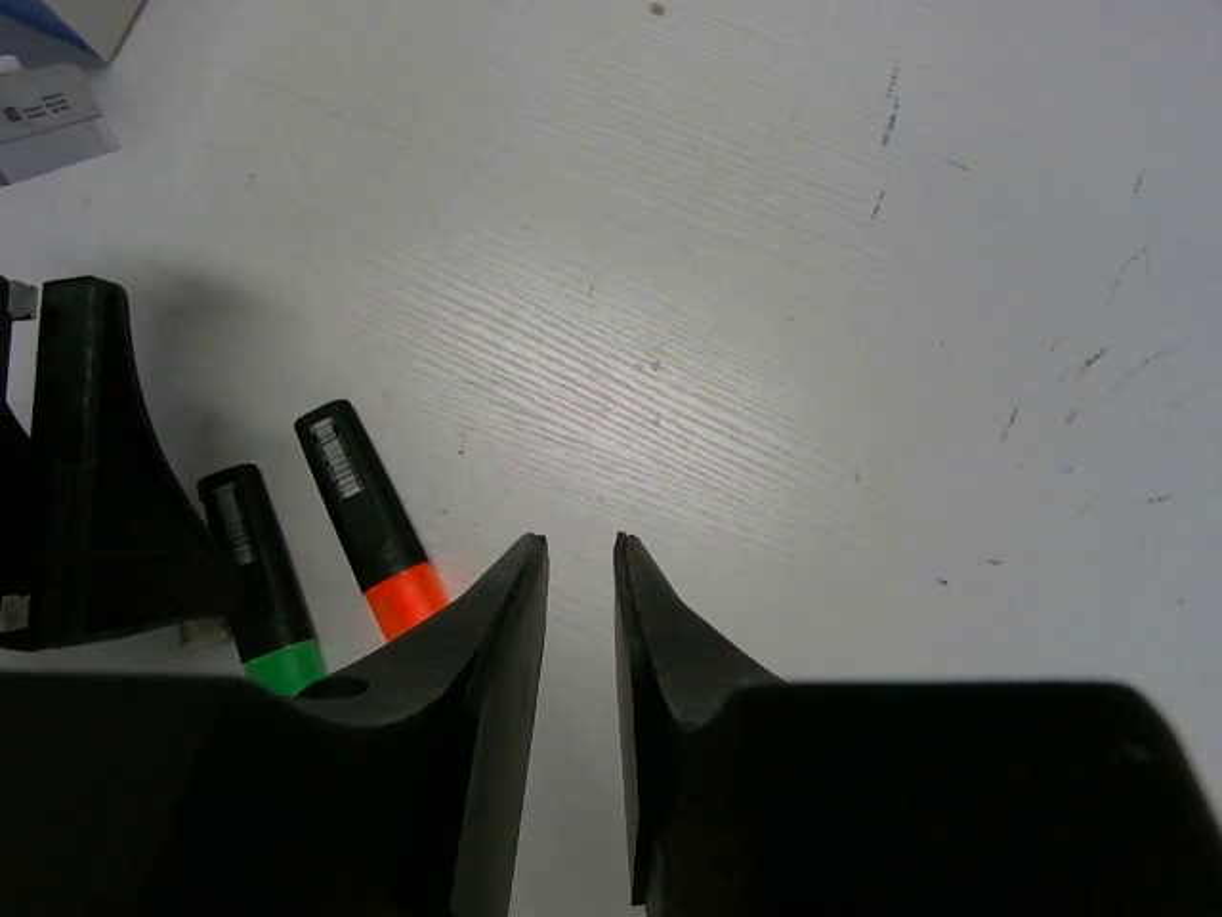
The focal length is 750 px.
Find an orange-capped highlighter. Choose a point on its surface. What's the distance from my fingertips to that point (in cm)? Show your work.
Where the fingertips would meet: pixel (579, 553), depth ≈ 14.9 cm
Orange-capped highlighter: pixel (396, 577), depth ≈ 27.6 cm
Forward = object depth - fingertip depth = 27.6 - 14.9 = 12.7 cm
Right of the fingertips ≈ -7.3 cm
Down from the fingertips ≈ 2.3 cm
Straight-line distance = sqrt(forward^2 + right^2 + down^2) = sqrt(12.7^2 + (-7.3)^2 + 2.3^2) = 14.8 cm
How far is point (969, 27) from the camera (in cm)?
31.8
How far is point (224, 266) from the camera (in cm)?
30.9
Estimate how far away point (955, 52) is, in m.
0.317
